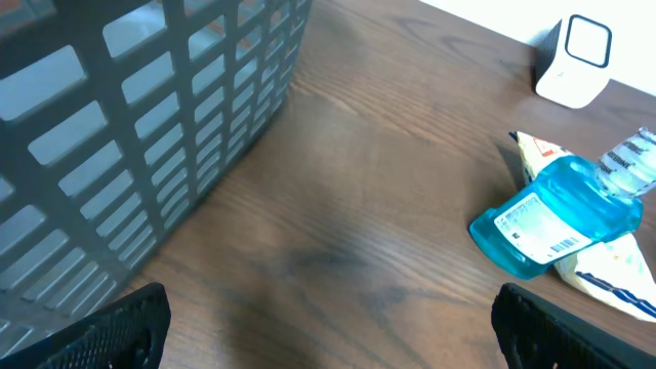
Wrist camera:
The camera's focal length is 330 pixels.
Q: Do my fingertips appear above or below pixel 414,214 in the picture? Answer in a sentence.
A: The fingertips appear below pixel 414,214 in the picture.
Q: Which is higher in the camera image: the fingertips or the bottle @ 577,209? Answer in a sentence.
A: In the camera image, the bottle @ 577,209 appears higher than the fingertips.
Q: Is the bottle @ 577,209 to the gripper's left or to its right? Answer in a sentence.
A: In the photo, the bottle @ 577,209 is found to the right of the gripper.
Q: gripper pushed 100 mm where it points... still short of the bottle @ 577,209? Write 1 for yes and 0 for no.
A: 1
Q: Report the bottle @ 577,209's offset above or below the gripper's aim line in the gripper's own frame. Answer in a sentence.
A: For the arm to point straight at the bottle @ 577,209, its up/down shift in gripper coordinates is 58 mm down.
